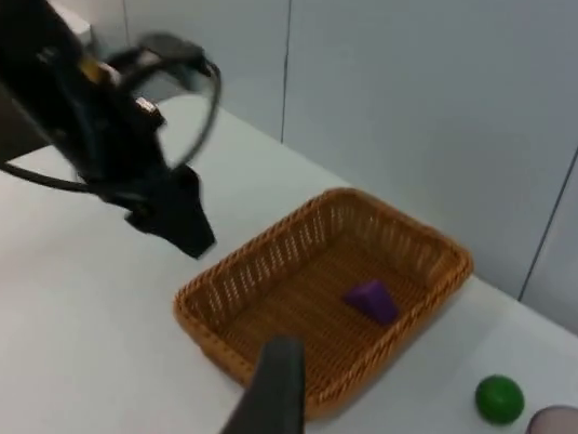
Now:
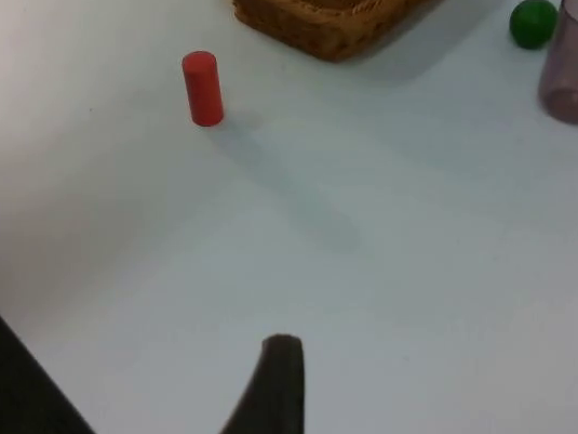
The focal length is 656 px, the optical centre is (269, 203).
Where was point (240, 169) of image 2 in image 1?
out of view
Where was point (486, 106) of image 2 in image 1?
out of view
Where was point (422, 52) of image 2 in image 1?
[390, 419]
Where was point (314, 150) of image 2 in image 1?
out of view
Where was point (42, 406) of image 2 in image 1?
out of view
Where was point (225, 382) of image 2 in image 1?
out of view
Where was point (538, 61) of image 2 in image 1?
out of view
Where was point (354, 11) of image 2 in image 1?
[322, 397]
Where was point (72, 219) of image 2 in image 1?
out of view
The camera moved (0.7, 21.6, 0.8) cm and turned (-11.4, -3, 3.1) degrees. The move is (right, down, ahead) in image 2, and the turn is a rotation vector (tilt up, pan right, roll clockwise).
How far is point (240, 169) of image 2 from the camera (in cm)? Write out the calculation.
In image 1: out of view, so can't triangulate
Depth by eye ≈ 54.8 cm
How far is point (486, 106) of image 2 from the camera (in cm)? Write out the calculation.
In image 1: out of view, so can't triangulate
Depth by eye ≈ 58.5 cm
